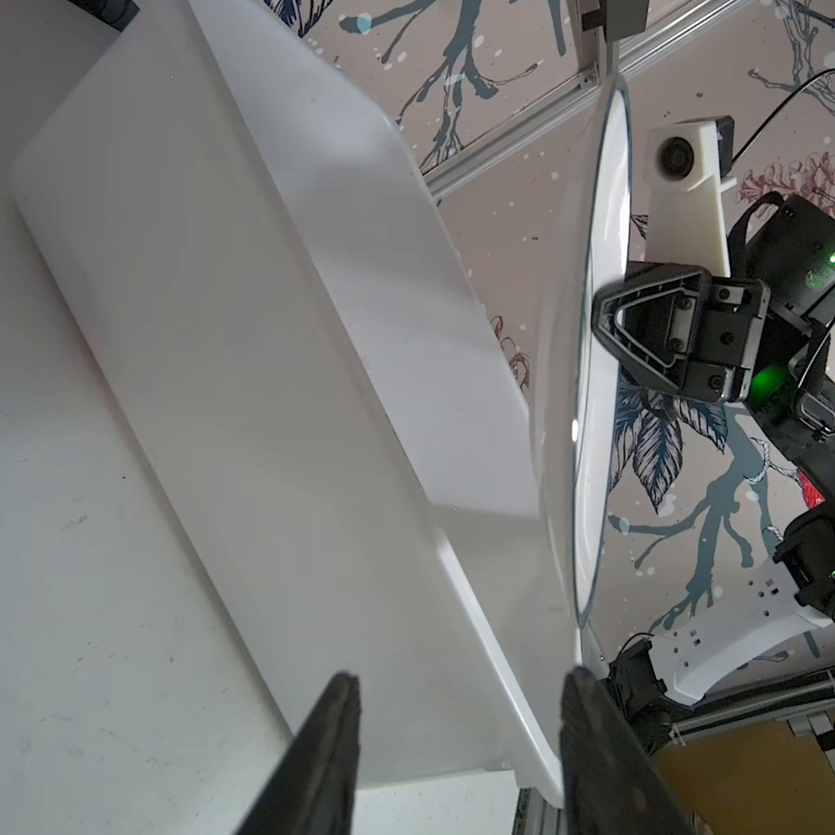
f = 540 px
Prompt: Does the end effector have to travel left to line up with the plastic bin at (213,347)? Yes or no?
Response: yes

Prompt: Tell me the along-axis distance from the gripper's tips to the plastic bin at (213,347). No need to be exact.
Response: 17 centimeters

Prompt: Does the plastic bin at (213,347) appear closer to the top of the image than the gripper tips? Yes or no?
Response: yes

